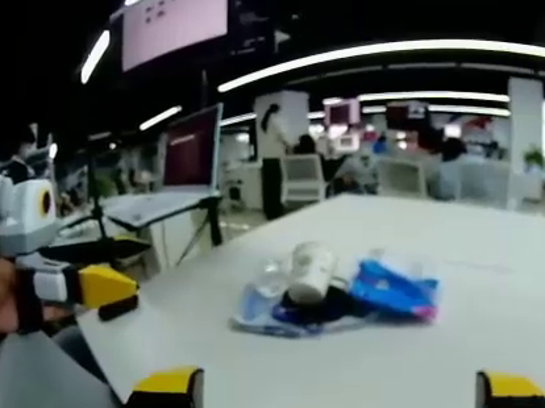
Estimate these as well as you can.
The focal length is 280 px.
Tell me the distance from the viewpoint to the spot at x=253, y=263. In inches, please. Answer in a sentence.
The spot at x=253, y=263 has a depth from the camera of 24.7 in.

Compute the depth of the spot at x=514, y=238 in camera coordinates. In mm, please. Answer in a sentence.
The range from the camera to the spot at x=514, y=238 is 547 mm.

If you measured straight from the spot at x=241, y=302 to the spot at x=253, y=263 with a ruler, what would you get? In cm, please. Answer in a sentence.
Taking depth into account, the spot at x=241, y=302 and the spot at x=253, y=263 are 16.6 cm apart.

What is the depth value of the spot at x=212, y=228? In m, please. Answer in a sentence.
The spot at x=212, y=228 is at a depth of 0.941 m.

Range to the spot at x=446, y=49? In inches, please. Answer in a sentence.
Looking through the camera, the spot at x=446, y=49 is about 147.4 in away.

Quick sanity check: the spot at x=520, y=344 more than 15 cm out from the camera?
yes

